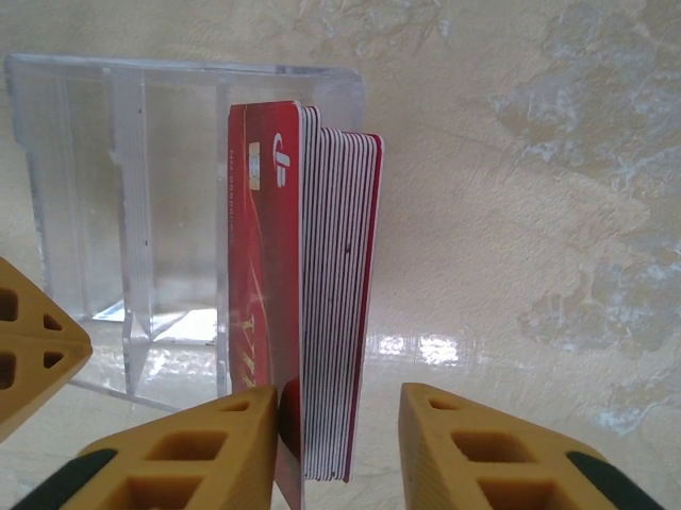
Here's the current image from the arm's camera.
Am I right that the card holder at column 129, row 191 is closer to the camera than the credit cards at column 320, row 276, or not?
No
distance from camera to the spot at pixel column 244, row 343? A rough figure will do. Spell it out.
Eleven centimetres
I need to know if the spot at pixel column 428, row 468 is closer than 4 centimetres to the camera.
No
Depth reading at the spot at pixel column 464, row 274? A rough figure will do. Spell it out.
Seventeen centimetres
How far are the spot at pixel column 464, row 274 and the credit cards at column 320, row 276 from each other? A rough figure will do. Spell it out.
Ten centimetres
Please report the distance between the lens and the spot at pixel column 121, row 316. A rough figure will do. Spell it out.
Nineteen centimetres
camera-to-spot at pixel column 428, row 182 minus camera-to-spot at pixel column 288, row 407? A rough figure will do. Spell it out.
Seven centimetres
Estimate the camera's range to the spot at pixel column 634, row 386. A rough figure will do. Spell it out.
Seventeen centimetres
